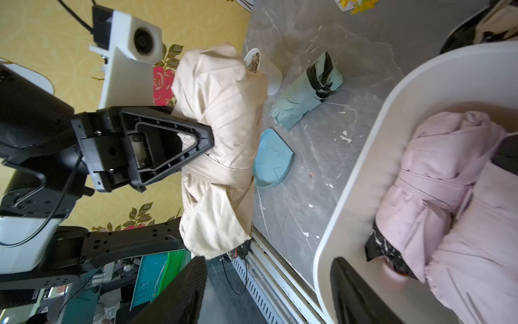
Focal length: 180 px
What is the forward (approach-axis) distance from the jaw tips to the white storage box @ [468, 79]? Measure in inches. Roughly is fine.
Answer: 4 in
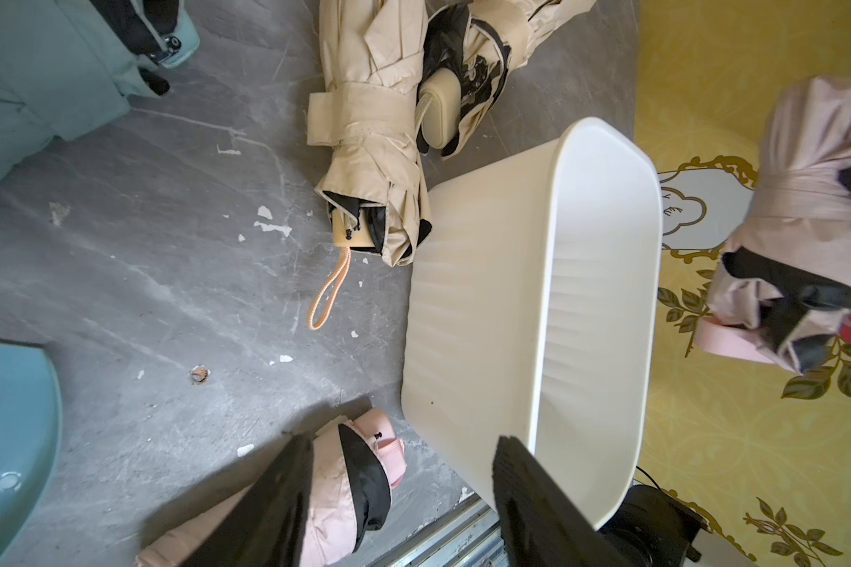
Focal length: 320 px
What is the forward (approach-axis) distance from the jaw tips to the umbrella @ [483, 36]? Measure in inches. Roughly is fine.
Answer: 9 in
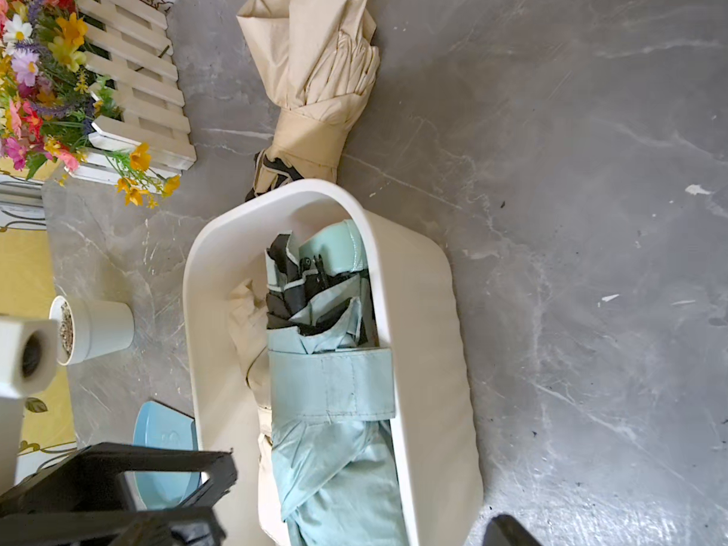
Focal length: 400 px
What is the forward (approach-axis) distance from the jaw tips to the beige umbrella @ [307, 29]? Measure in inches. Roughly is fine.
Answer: 11 in
